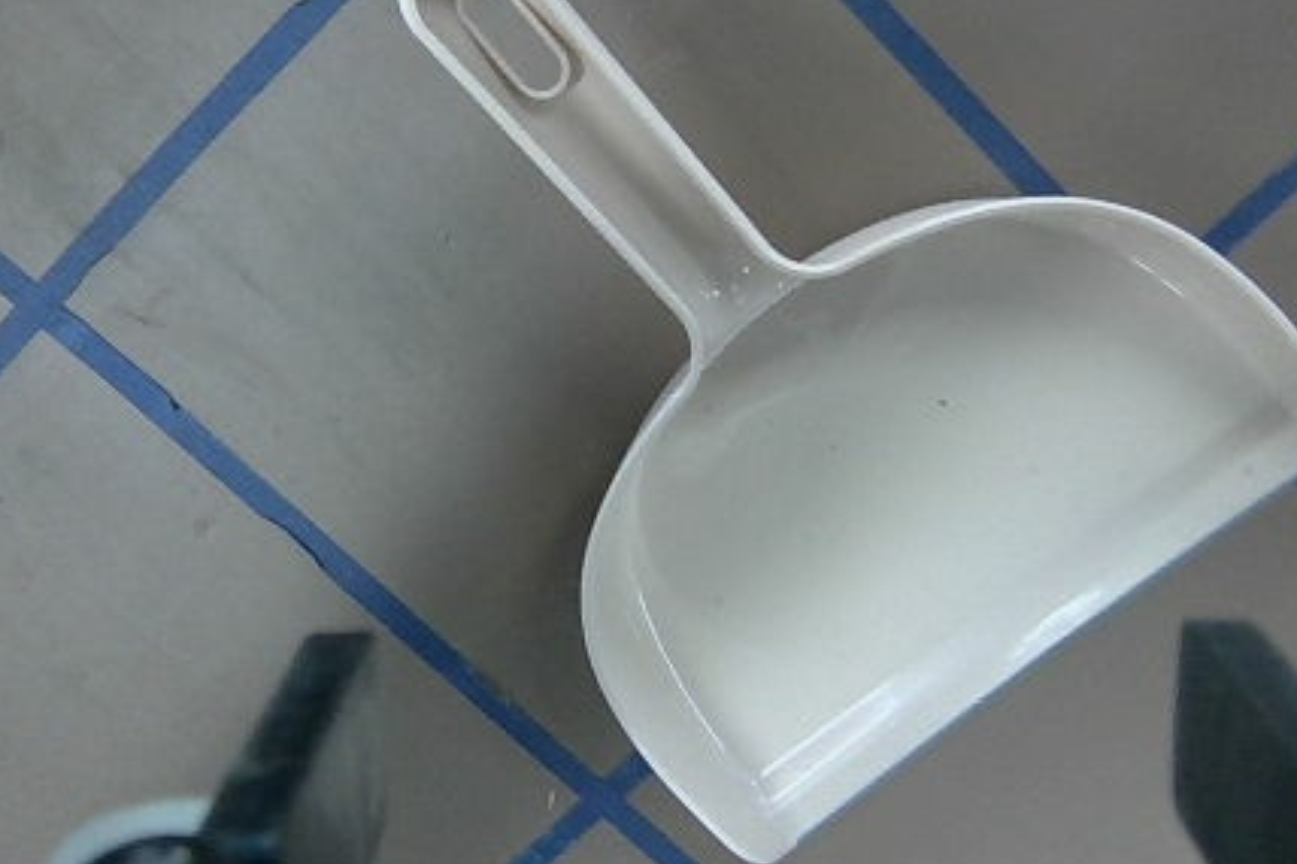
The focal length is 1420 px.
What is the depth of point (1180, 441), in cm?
44.0
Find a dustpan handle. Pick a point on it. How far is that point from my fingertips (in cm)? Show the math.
Where the fingertips would meet: pixel (777, 639), depth ≈ 15.9 cm
Dustpan handle: pixel (486, 10), depth ≈ 40.7 cm
Forward = object depth - fingertip depth = 40.7 - 15.9 = 24.8 cm
Right of the fingertips ≈ -6.6 cm
Down from the fingertips ≈ -12.1 cm
Total distance = √(forward² + right² + down²) = √(24.8² + (-6.6)² + (-12.1)²) = 28.4 cm
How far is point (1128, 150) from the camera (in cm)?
42.3
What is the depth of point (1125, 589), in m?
0.45
